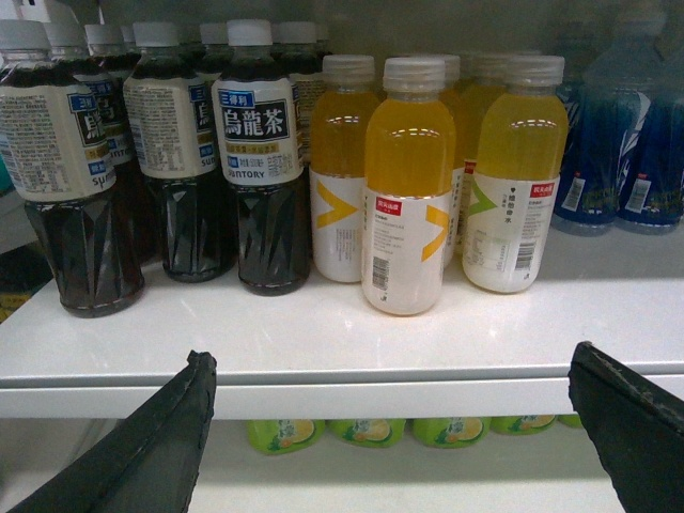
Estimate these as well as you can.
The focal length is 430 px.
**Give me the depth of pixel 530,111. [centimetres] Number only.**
30.3

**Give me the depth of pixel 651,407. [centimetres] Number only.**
7.4

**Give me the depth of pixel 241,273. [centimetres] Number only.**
36.2

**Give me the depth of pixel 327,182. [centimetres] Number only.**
33.3

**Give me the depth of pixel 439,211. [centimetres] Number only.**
30.5

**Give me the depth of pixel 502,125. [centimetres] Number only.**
30.8

